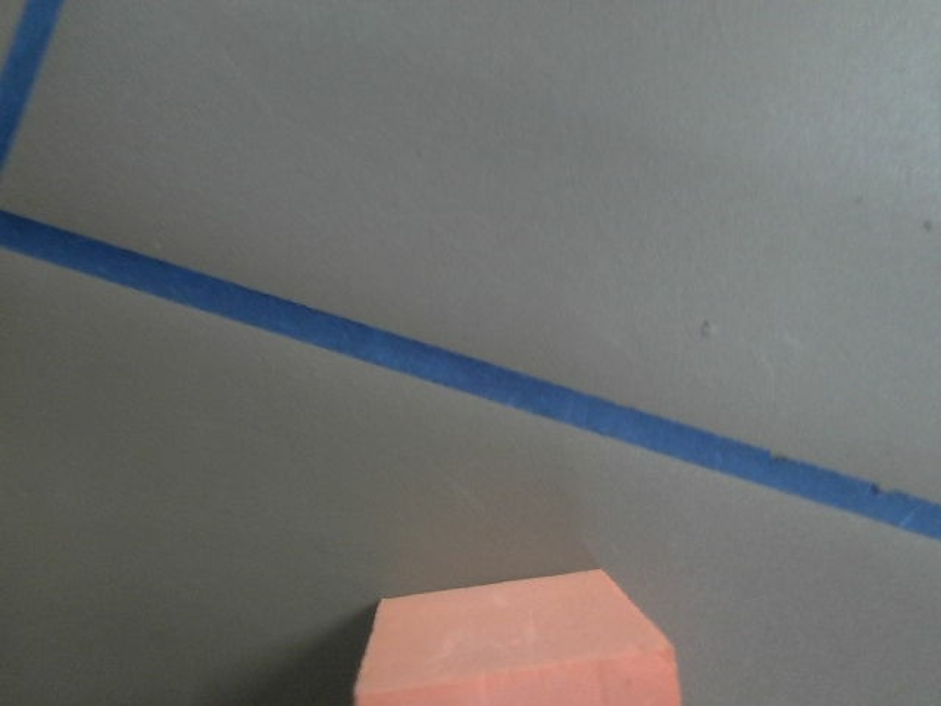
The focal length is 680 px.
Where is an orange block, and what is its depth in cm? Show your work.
Pixel: (556, 640)
Edge pixels: (371, 638), (666, 638)
Span in pixels = 666 - 371 = 295 px
Physical span ≈ 6.6 cm
Depth = focal length * physical span / span in pixels = 680 * 6.6 / 295 = 15.2 cm
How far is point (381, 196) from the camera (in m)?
0.19
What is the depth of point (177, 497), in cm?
18.5
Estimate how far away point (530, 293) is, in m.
0.19
